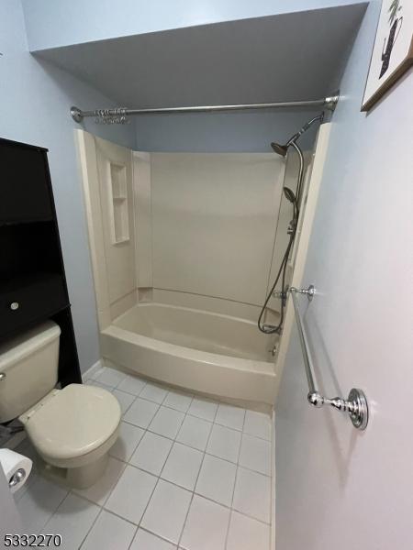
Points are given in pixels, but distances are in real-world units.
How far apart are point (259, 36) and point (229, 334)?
82.5 inches

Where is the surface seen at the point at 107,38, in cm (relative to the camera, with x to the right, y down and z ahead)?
(-46, -109, 101)

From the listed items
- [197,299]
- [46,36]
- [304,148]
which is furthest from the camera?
[197,299]

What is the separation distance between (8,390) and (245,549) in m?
1.33

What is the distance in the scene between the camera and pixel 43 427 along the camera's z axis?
3.49 feet

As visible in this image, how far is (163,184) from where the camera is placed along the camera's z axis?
208 cm

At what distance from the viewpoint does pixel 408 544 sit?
282mm

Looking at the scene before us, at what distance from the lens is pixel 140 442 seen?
1.42m

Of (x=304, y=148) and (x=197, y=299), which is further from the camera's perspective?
(x=197, y=299)

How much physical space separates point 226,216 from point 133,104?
3.89ft

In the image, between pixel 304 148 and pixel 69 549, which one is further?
pixel 304 148

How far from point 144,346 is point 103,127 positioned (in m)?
1.73

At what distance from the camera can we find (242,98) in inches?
61.0

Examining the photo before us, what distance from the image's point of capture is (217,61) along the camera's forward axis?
3.76 ft

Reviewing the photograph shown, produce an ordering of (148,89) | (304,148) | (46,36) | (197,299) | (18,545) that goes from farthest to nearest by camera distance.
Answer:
(197,299), (304,148), (148,89), (46,36), (18,545)

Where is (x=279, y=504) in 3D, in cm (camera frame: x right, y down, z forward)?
(35, 109, 104)

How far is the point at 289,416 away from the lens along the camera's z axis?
44.4 inches

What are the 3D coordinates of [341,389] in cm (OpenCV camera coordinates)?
(34, 29, 56)

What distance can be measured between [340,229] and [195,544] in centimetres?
152

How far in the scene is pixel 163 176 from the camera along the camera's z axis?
6.75 feet

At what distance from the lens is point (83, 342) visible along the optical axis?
5.75 feet

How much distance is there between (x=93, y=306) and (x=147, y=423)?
0.97 metres

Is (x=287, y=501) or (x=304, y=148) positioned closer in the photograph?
(x=287, y=501)
